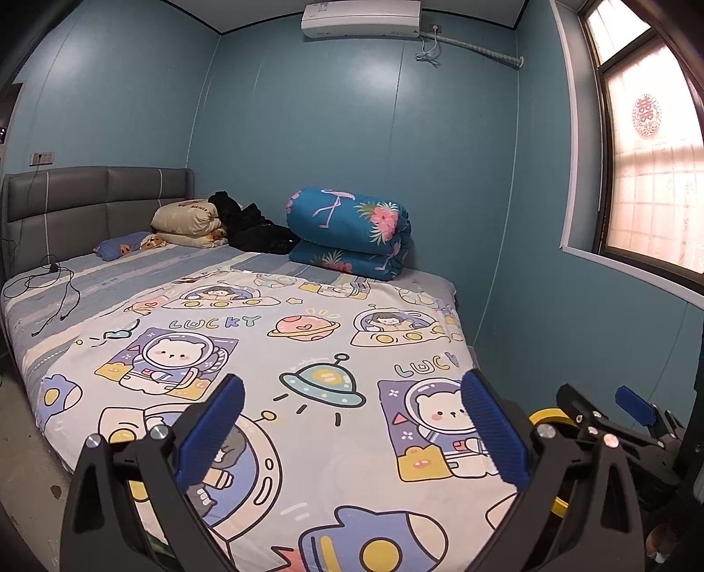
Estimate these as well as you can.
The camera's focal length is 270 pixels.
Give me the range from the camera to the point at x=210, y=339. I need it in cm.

58.5 cm

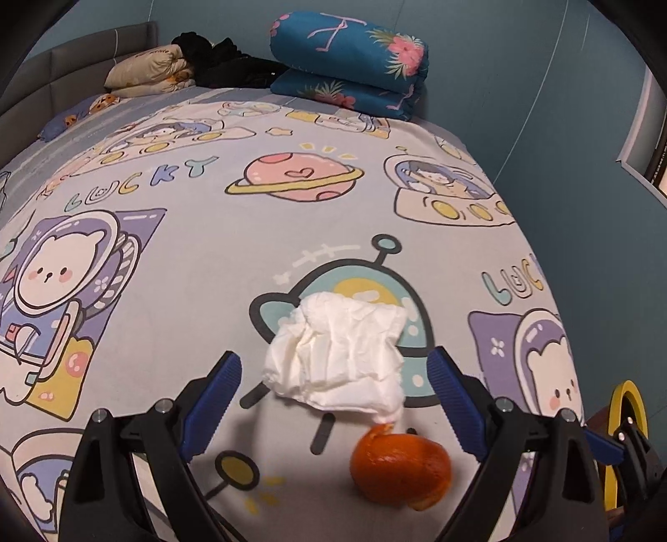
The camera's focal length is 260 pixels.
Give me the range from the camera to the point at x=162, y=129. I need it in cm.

39.0 cm

